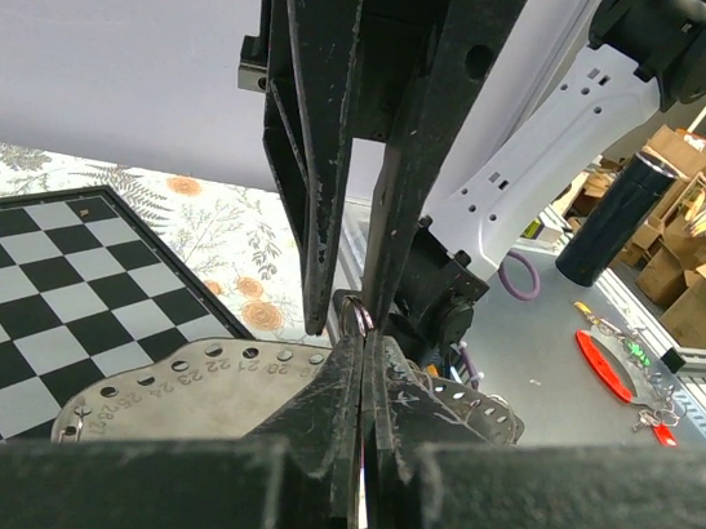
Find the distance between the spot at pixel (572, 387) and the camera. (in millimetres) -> 628mm
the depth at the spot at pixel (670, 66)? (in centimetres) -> 39cm
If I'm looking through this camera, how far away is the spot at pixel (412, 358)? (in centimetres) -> 49cm
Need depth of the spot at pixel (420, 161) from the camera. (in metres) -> 0.15m
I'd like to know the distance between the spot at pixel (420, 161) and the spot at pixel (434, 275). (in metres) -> 0.30m
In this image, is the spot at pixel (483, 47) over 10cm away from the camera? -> yes
